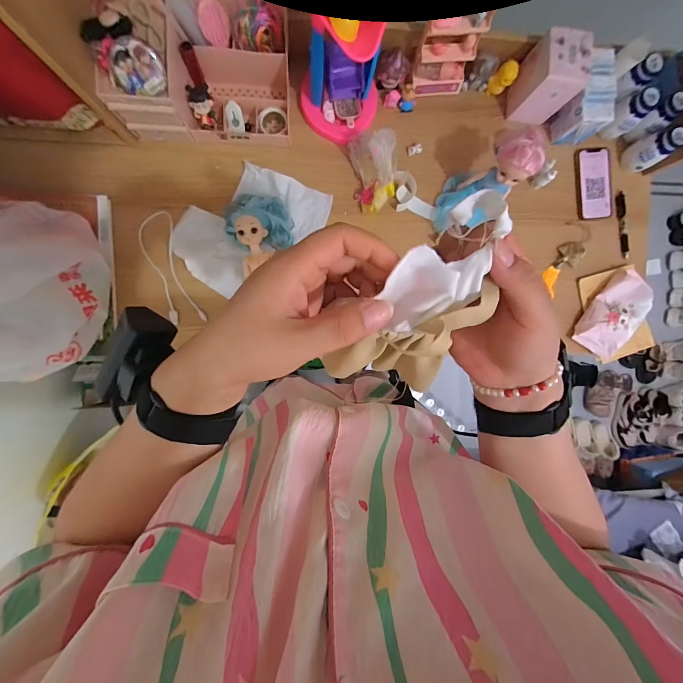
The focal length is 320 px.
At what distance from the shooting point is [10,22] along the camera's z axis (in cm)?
35.8

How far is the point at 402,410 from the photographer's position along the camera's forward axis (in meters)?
0.339

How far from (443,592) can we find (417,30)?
0.815 m

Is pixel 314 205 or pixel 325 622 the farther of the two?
pixel 314 205

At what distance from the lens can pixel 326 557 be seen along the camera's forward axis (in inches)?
7.77

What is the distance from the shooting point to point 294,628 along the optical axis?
15.6 cm

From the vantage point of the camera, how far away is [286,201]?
2.089 feet

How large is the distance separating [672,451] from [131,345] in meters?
2.315

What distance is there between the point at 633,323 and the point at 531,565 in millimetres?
724

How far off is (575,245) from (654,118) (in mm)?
291

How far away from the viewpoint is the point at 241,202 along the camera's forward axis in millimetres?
587

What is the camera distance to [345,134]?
2.090 feet

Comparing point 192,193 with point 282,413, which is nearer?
point 282,413

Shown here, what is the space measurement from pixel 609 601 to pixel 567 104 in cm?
82.6

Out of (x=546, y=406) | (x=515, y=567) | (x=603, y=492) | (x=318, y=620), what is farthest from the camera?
(x=603, y=492)

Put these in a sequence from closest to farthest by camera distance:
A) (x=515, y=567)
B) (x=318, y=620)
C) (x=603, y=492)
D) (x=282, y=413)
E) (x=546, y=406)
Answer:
(x=318, y=620)
(x=515, y=567)
(x=546, y=406)
(x=282, y=413)
(x=603, y=492)

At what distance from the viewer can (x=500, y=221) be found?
0.612 ft

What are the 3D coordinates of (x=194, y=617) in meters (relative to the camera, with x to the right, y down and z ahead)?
(-0.076, 0.143, 0.167)

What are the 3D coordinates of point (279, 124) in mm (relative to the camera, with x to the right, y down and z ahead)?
(-122, -427, 634)

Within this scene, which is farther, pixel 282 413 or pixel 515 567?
pixel 282 413

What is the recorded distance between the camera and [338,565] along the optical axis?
19.6 centimetres

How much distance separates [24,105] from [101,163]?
0.118 m

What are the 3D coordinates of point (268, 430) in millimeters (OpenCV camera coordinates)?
(-65, 79, 285)
